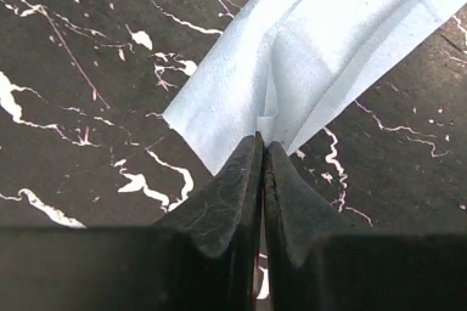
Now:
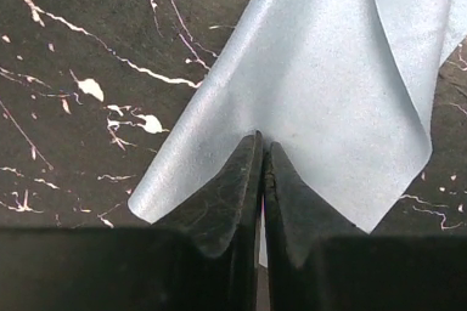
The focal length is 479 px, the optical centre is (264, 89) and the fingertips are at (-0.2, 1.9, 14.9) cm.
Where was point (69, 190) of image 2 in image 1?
[122, 126]
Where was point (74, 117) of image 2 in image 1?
[128, 63]
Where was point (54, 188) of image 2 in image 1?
[109, 125]
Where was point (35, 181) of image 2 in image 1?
[95, 119]
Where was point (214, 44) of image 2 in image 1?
[242, 0]
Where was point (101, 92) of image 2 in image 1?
[150, 42]
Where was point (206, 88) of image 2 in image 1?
[226, 41]
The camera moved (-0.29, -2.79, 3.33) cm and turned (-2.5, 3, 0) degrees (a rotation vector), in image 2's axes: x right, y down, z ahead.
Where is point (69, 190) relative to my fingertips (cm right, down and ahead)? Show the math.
Match in image 1: (122, 126)
Lens distortion: small
Without the rotation = (122, 126) rotated by (2.5, -3, 0) degrees = (95, 105)
Disparity in y = 105 − 190 = -85 px
Pixels from centre = 105 − 89 = 16 px
Depth = (focal length × move down − pixels from centre × move ahead) ÷ disparity = (479 × (-2.79) − 16 × 3.33) ÷ (-85) = (-1336.41 − 53.28) ÷ (-85) = -1389.69 ÷ (-85) = 16.3 cm
Right of the camera = (x − centre x) × depth ÷ focal length = (69 − 264) × 16.3 ÷ 479 = -6.6 cm
Down from the camera = (y − centre y) × depth ÷ focal length = (190 − 89) × 16.3 ÷ 479 = 3.4 cm
From the fingertips = (right, down, depth) − fingertips = (-6.6, 3.4, 16.3) − (-0.2, 1.9, 14.9) = (-6.4, 1.5, 1.4) cm
Between the fingers? no
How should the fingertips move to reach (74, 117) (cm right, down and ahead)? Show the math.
Match in image 1: (128, 63)
Lens distortion: small
Without the rotation = (128, 63) rotated by (2.5, -3, 0) degrees = (100, 41)
Disparity in y = 41 − 117 = -76 px
Pixels from centre = 41 − 89 = -48 px
Depth = (focal length × move down − pixels from centre × move ahead) ÷ disparity = (479 × (-2.79) − (-48) × 3.33) ÷ (-76) = (-1336.41 − (-159.84)) ÷ (-76) = -1176.57 ÷ (-76) = 15.5 cm
Right of the camera = (x − centre x) × depth ÷ focal length = (74 − 264) × 15.5 ÷ 479 = -6.1 cm
Down from the camera = (y − centre y) × depth ÷ focal length = (117 − 89) × 15.5 ÷ 479 = 0.9 cm
From the fingertips = (right, down, depth) − fingertips = (-6.1, 0.9, 15.5) − (-0.2, 1.9, 14.9) = (-5.9, -1.0, 0.6) cm
Between the fingers? no
